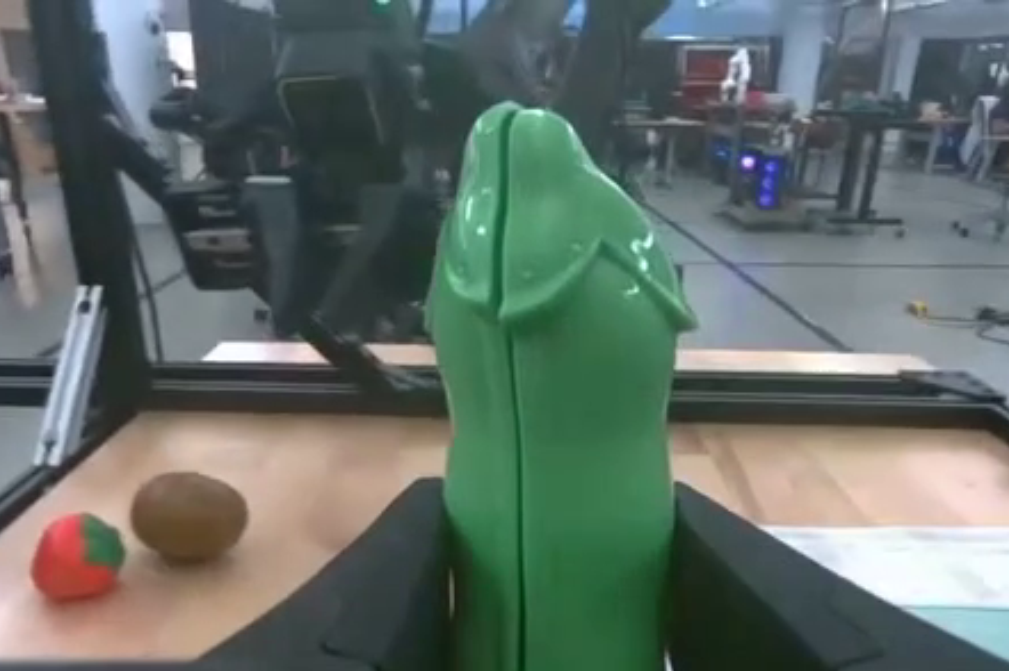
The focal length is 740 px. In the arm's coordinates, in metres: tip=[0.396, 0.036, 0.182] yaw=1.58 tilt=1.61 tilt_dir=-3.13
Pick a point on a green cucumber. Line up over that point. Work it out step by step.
Green cucumber: at (555, 434)
Spot straight below the gripper: (540, 529)
Gap right in the image ≈ 0.000 m
Gap up in the image ≈ -0.014 m, ignoring height (the point only appears above the landing spot because of the viewpoint)
Image right, in the arm's axes = (cos(yaw), sin(yaw)) = (cos(1.58), sin(1.58)) = (-0.009, 1.000)
Image up, in the arm's axes = (-sin(yaw), cos(yaw)) = (-1.000, -0.009)
Move = gap right × image right + gap up × image up = 0.000 × (-0.009, 1.000) + (-0.014) × (-1.000, -0.009) = (0.014, 0.000) m
Goal = tip + move = (0.396, 0.036) + (0.014, 0.000) = (0.410, 0.036) m
Length of the move = √(0.014² + 0.000²) = 0.014 m
Lined up to begin with (within 0.02 m)? 0.014 < 0.02, so yes
